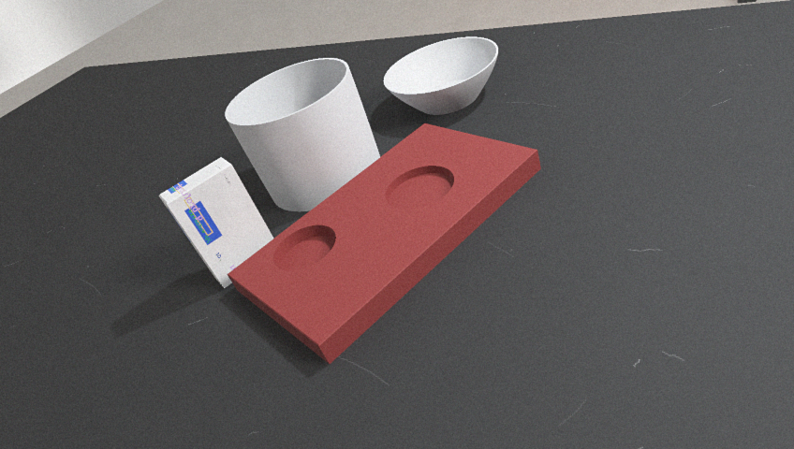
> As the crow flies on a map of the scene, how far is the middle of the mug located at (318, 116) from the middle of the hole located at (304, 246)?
97 millimeters
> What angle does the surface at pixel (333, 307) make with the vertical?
90°
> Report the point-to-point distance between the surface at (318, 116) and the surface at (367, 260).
99 millimeters
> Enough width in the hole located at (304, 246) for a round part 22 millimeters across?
Yes
